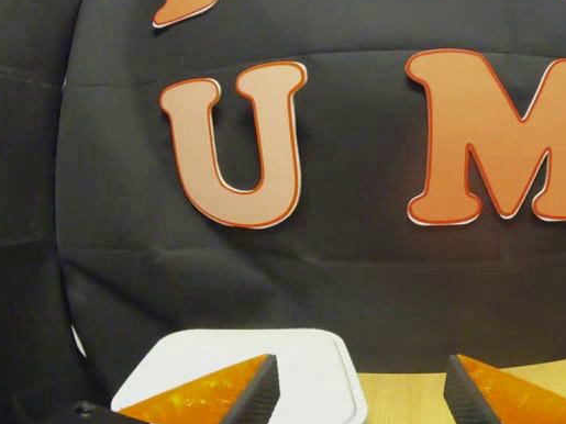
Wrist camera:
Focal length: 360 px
- camera to the spot at pixel (252,376) distance pls
- 13.6cm
- Check whether the distance from the camera to the spot at pixel (346,271) is below 100cm. Return a boolean.
- true
- Camera-to-spot at pixel (425,106) range?
- 52.8cm
- Judging from the image, how far is the spot at pixel (443,339) from the spot at pixel (155,169)?
- 74.9cm
